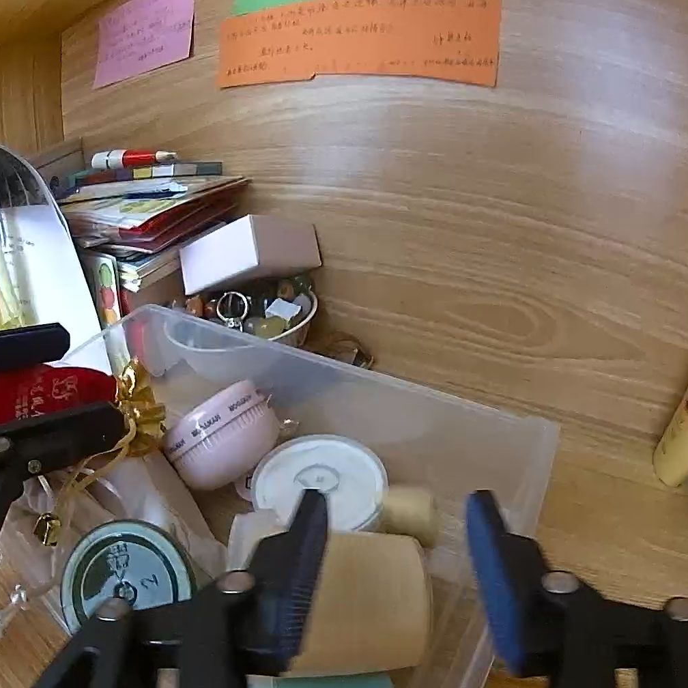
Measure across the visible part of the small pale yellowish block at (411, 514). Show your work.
True size ≈ 2.7 cm
Endpoints: (380, 508), (438, 521)
Size in the image = √((438 − 380)² + (521 − 508)²) = 59 px
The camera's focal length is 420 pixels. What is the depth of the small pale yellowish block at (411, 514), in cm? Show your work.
Depth = focal length × true size / size in the image = 420 × 2.7 / 59 = 19.2 cm
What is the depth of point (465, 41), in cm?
17.6
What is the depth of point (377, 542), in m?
0.14
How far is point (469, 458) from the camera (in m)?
0.19
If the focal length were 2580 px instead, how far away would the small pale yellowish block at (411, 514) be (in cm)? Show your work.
Depth = focal length × true size / size in the image = 2580 × 2.7 / 59 = 118.1 cm
